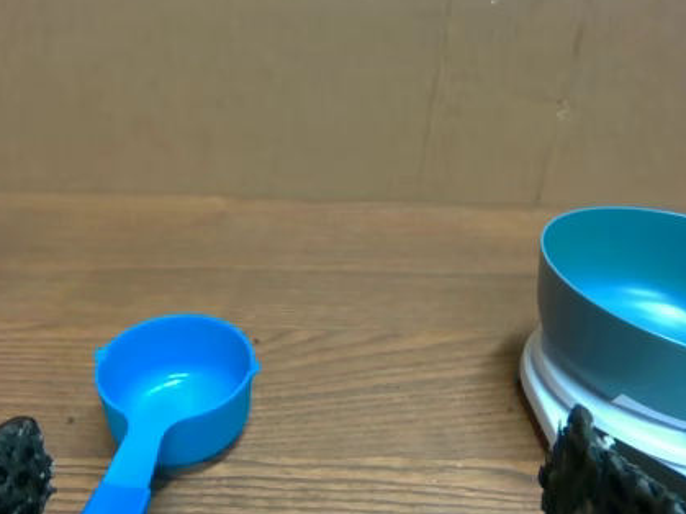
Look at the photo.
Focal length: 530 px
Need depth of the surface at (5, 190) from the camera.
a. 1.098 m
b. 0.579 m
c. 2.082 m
b.
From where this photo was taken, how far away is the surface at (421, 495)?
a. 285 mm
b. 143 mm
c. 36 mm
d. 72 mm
a.
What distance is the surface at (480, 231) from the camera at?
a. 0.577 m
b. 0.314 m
a.
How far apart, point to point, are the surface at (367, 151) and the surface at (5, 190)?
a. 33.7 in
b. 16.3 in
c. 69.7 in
b.
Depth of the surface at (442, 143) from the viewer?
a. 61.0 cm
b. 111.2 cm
a.
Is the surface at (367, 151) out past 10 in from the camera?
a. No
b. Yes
b.
